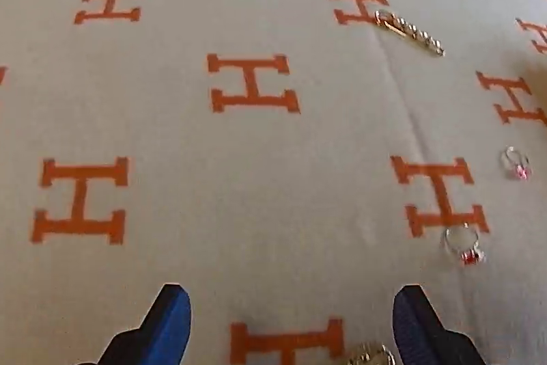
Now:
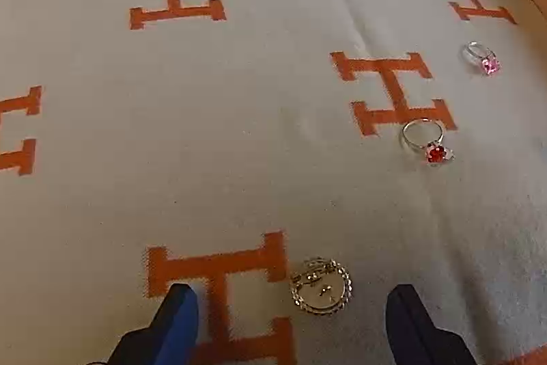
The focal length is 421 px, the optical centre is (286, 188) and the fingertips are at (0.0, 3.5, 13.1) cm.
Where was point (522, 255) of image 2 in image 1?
[530, 344]
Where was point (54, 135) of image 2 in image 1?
[144, 211]
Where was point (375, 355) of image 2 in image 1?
out of view
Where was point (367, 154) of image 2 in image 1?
[415, 253]
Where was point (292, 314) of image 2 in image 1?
out of view
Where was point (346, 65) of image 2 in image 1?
[403, 169]
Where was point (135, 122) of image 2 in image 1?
[219, 208]
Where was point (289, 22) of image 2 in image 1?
[355, 121]
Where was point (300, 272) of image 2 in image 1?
[355, 353]
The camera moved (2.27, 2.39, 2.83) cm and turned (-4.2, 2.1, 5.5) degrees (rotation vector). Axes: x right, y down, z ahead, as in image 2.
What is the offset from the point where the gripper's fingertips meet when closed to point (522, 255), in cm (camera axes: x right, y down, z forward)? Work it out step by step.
In image 1: (530, 344)
Lens distortion: too large to triangulate
Depth by eye ≈ 14.6 cm
Right of the camera ≈ 9.3 cm
Down from the camera ≈ 2.7 cm
Offset = (right, down, depth) - fingertips = (9.3, 2.7, 14.6) - (0.0, 3.5, 13.1) = (9.3, -0.8, 1.5) cm
If I closed now, would that point be between the fingertips? no
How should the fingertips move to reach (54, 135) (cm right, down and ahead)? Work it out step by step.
In image 1: (144, 211)
Lens distortion: too large to triangulate
Depth by eye ≈ 14.7 cm
Right of the camera ≈ -9.1 cm
Down from the camera ≈ -2.1 cm
Offset = (right, down, depth) - fingertips = (-9.1, -2.1, 14.7) - (0.0, 3.5, 13.1) = (-9.1, -5.6, 1.6) cm
If I closed now, would that point be between the fingertips? no
